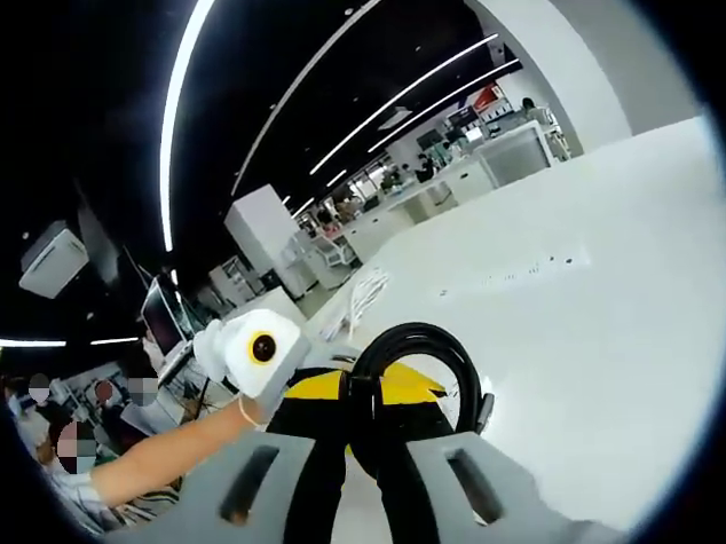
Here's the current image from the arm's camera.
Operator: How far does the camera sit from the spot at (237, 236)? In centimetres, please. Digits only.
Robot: 466.4
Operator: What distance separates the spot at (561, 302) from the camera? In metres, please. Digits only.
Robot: 0.214
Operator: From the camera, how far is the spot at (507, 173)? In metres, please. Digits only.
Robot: 1.127
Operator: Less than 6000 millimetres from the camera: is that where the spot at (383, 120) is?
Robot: yep
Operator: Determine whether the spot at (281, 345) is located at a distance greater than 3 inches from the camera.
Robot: yep
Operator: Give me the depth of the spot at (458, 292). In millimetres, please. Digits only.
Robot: 386
